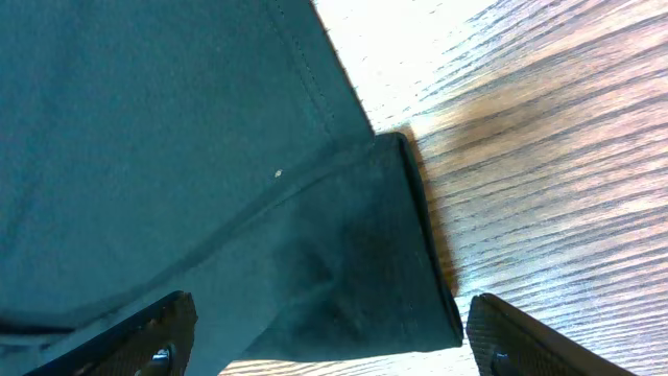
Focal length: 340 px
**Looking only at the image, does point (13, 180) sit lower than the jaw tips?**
no

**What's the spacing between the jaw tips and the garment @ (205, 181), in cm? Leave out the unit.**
11.4

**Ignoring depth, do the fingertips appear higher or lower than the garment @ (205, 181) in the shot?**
lower

